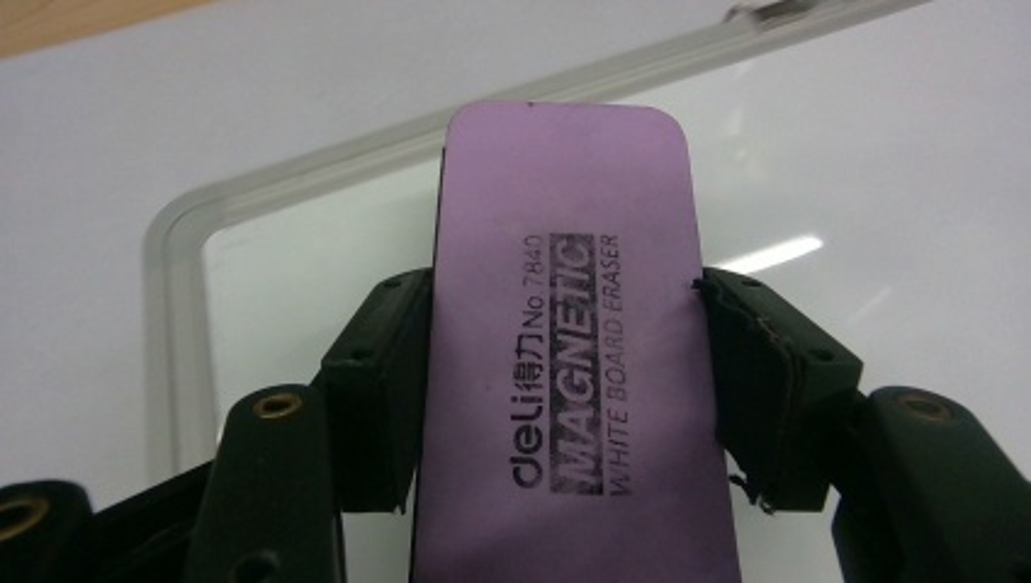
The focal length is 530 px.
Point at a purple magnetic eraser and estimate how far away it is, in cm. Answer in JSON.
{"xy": [575, 491], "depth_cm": 7.6}
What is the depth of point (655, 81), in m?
0.17
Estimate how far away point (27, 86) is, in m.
0.21
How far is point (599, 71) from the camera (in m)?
0.17
